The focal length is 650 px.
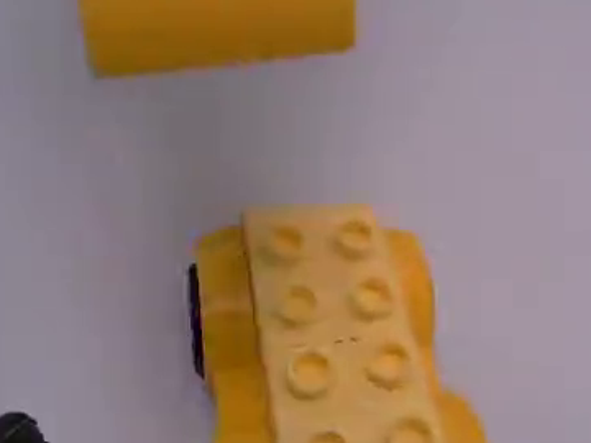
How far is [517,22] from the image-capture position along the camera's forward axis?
0.934ft

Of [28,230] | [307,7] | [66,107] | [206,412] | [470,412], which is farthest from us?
[66,107]

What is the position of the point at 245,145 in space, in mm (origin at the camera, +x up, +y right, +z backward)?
(26, -17, -219)

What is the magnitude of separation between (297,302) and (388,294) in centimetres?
1.9

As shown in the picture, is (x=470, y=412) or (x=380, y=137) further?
(x=380, y=137)

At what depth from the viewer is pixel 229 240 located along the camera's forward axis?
0.153m

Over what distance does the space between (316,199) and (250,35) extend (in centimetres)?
12.7

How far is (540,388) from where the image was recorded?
17.0cm

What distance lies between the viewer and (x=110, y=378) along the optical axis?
0.164m

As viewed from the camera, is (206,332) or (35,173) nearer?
(206,332)

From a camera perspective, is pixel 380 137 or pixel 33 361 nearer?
pixel 33 361

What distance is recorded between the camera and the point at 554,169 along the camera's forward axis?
8.84 inches

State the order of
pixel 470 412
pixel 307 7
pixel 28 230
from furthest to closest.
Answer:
pixel 28 230, pixel 470 412, pixel 307 7

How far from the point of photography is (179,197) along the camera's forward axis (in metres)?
0.203

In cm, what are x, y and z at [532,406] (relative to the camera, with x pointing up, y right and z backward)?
(-4.9, 6.3, -16.6)

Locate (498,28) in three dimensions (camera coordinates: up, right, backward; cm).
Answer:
(8.6, 9.1, -28.0)

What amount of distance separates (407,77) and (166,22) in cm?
18.6

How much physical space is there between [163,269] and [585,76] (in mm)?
193

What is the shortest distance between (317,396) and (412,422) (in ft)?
0.060

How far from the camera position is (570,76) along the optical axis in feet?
0.861

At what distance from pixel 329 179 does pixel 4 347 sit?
0.105 m

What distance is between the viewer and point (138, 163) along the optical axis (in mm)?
211

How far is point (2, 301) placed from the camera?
0.175 metres
